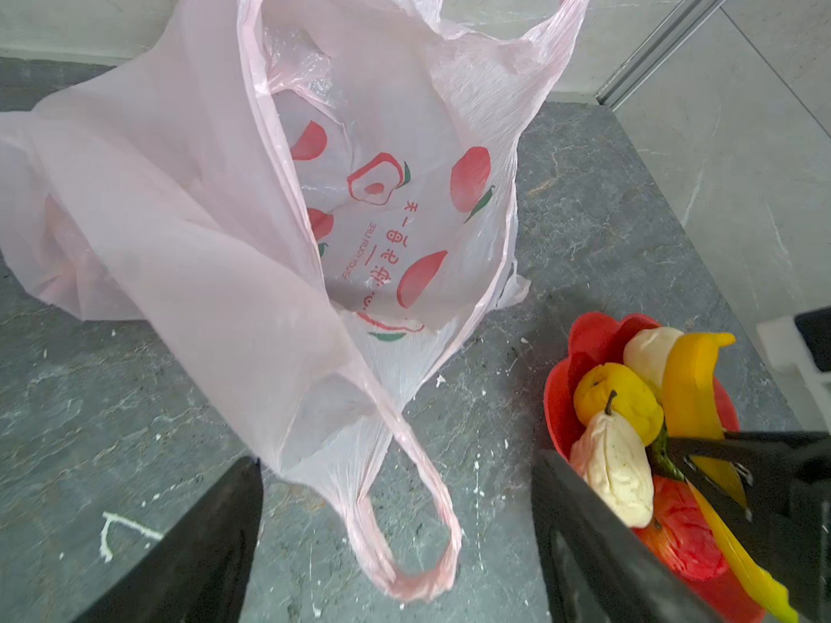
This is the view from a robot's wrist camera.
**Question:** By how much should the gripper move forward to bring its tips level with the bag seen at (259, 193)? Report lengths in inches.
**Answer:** About 6.4 in.

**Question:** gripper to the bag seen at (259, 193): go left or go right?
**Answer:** Left.

